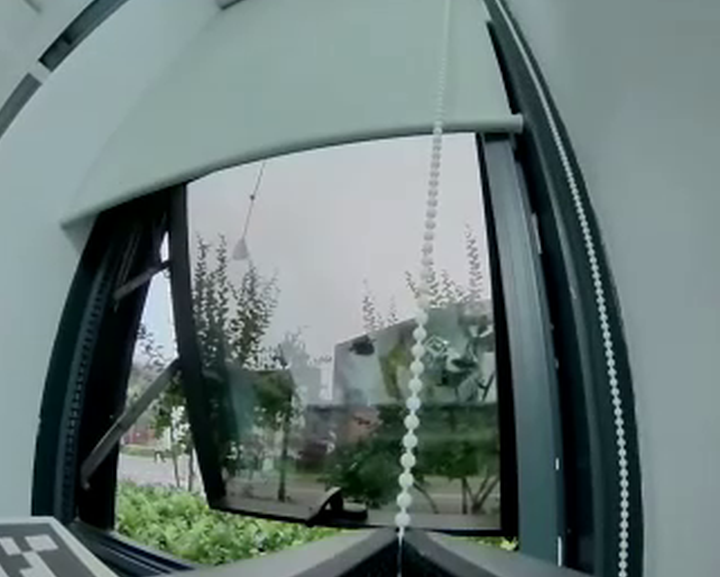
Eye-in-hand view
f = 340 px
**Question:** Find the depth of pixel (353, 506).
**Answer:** Looks like 54.0 centimetres.

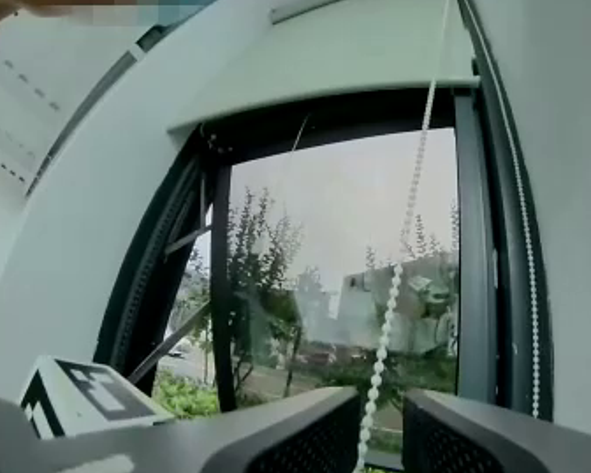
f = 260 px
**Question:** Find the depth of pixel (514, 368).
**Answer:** Looks like 14.7 centimetres.

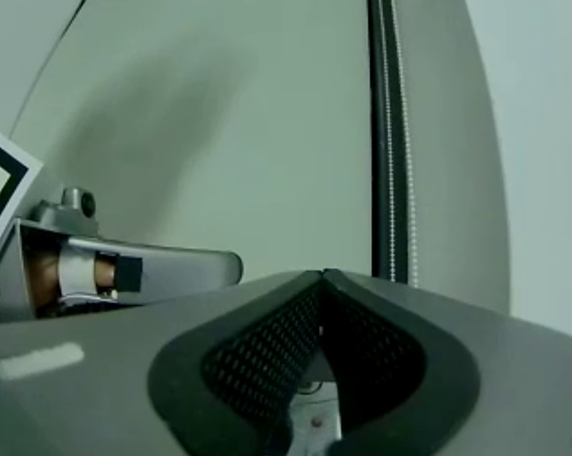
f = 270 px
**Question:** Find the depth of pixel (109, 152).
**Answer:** Looks like 42.7 centimetres.

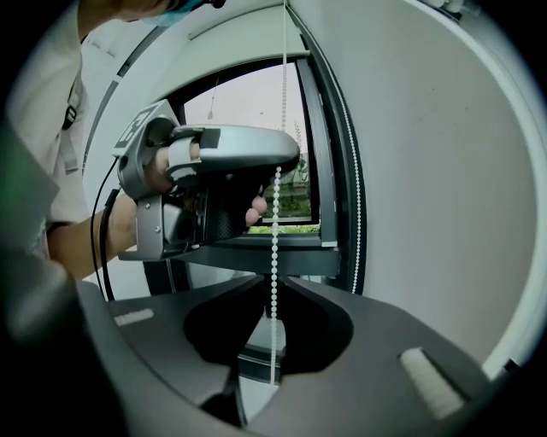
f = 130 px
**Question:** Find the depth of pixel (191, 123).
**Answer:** Looks like 51.2 centimetres.

